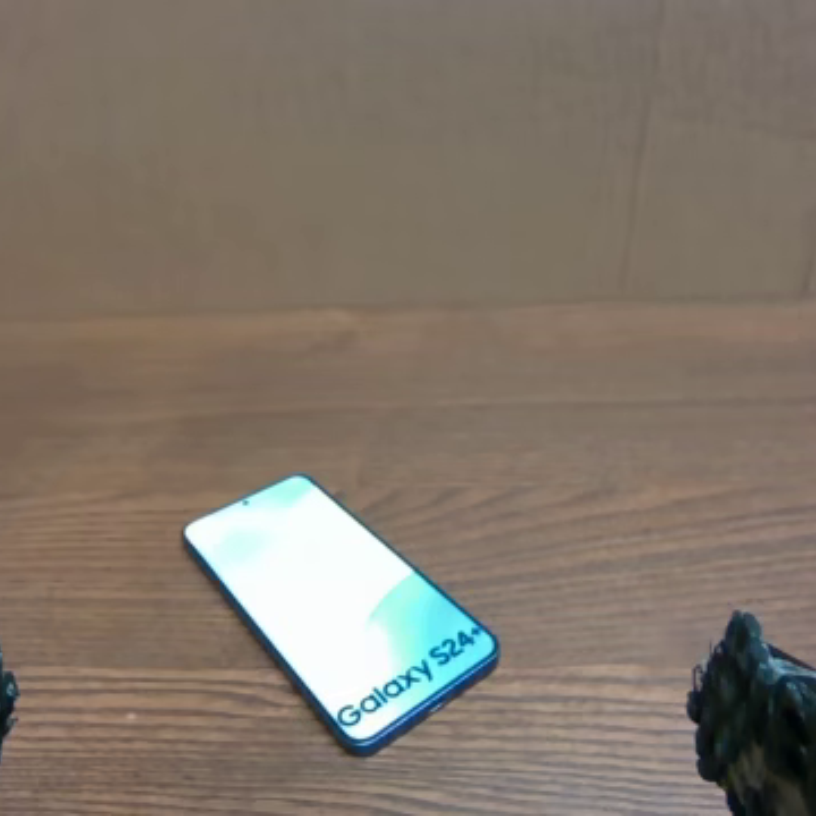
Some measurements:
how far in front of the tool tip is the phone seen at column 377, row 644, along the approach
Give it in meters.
I'd say 0.156 meters.
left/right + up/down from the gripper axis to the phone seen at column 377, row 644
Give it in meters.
Move 0.004 meters to the right and 0.146 meters down.
